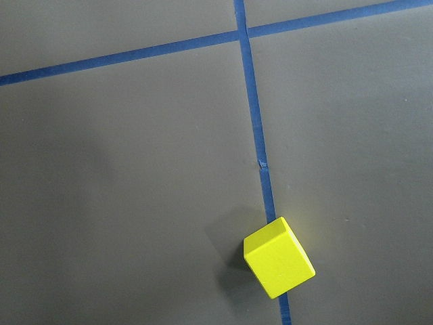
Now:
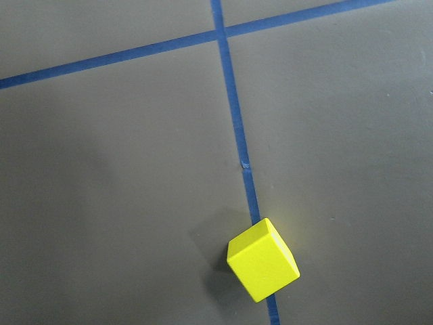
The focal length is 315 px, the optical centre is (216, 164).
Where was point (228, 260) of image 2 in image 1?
[245, 256]
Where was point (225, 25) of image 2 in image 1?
[248, 26]
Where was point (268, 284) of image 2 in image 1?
[283, 281]
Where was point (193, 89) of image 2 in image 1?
[214, 88]
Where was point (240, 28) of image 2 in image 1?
[262, 30]
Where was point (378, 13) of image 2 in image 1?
[398, 19]
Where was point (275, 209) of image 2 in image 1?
[290, 208]
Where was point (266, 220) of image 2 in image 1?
[282, 219]
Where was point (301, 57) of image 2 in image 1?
[321, 59]
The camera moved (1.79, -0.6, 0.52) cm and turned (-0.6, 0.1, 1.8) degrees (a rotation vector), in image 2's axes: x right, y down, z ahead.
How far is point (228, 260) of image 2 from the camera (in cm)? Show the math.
In image 1: (245, 256)
Lens distortion: small
Corrected for the turn = (245, 256) rotated by (0.6, -0.1, -1.8) degrees = (247, 251)
Disparity in x = 247 - 228 = 19 px
Pixels from centre = 247 - 216 = 31 px
Depth = (focal length · move right - pixels from centre · move ahead) / disparity = (315 · 1.79 - 31 · 0.52) / 19 = (563.85 - 16.12) / 19 = 547.73 / 19 = 28.8 cm
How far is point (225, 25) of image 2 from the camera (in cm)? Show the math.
In image 1: (248, 26)
Lens distortion: small
Corrected for the turn = (248, 26) rotated by (0.6, -0.1, -1.8) degrees = (243, 21)
Disparity in x = 243 - 225 = 18 px
Pixels from centre = 243 - 216 = 27 px
Depth = (focal length · move right - pixels from centre · move ahead) / disparity = (315 · 1.79 - 27 · 0.52) / 18 = (563.85 - 14.04) / 18 = 549.81 / 18 = 30.5 cm
